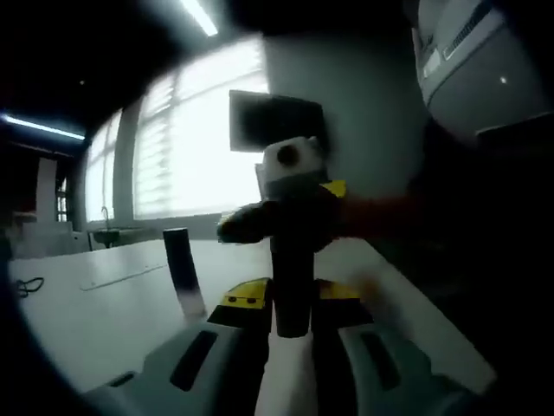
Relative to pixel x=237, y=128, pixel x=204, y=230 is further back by 56 cm.
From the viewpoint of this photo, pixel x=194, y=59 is 150 cm away.
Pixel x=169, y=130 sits 152 cm from the camera.
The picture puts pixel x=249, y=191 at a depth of 133 cm.
